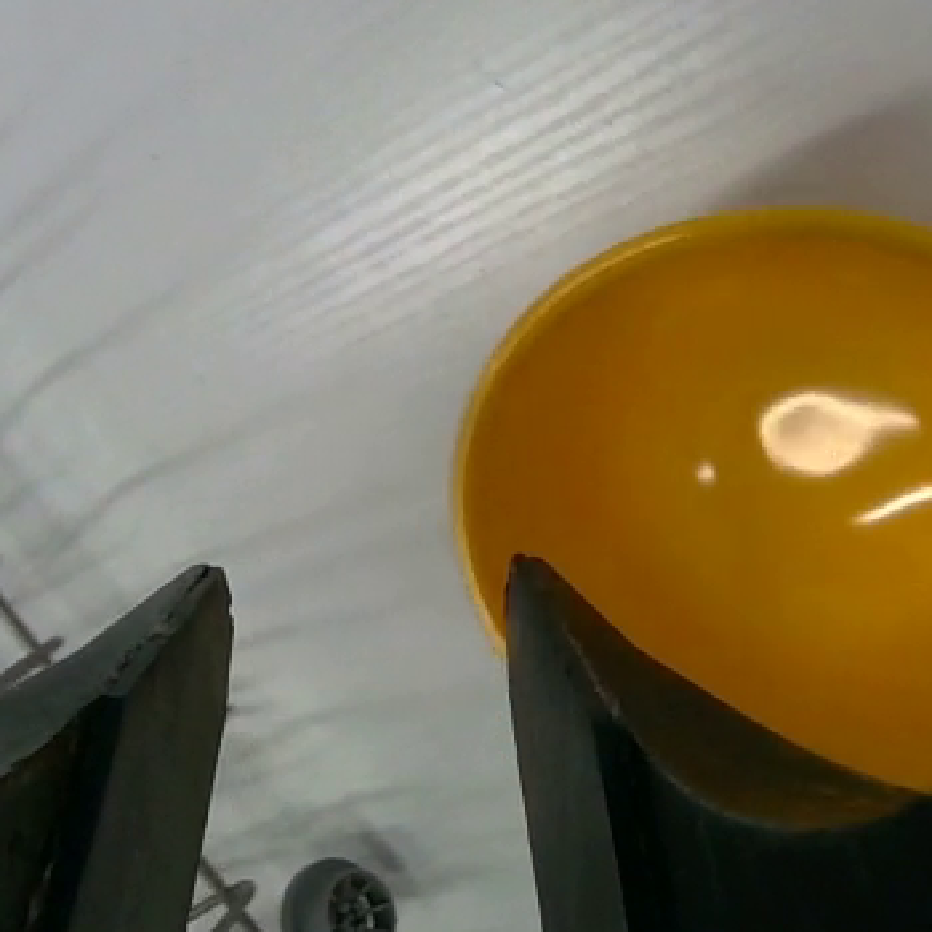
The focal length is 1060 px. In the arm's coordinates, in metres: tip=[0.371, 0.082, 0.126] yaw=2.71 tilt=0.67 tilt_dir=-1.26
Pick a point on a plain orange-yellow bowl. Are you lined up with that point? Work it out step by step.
Plain orange-yellow bowl: pixel (829, 454)
Spot straight below the gripper: (504, 457)
Error right in the picture ≈ 0.050 m
Error up in the picture ≈ -0.004 m
Picture right, in the arm's axes = (cos(yaw), sin(yaw)) = (cos(2.71), sin(2.71)) = (-0.908, 0.418)
Picture up, in the arm's axes = (-sin(yaw), cos(yaw)) = (-0.418, -0.908)
Move = error right * picture right + error up * picture up = 0.050 * (-0.908, 0.418) + (-0.004) * (-0.418, -0.908) = (-0.044, 0.025) m
Target = tip + move = (0.371, 0.082) + (-0.044, 0.025) = (0.327, 0.107) m
Length of the move = sqrt((-0.044)^2 + 0.025^2) = 0.051 m
Lined up (within 0.02 m)? 0.051 >= 0.02, so no
